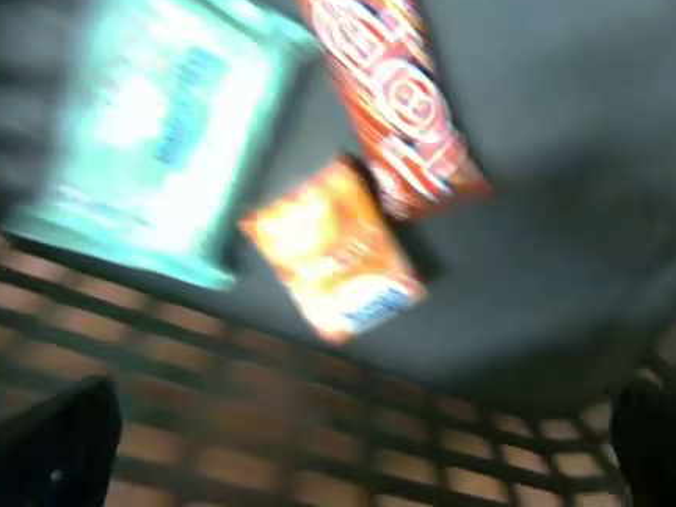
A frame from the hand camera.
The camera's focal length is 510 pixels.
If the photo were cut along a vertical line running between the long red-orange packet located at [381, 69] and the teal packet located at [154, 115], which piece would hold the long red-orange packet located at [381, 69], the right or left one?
Right.
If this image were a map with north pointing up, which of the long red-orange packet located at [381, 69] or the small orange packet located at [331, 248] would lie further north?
The long red-orange packet.
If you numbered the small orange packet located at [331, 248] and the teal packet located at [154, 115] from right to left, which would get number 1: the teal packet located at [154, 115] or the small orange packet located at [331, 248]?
The small orange packet.
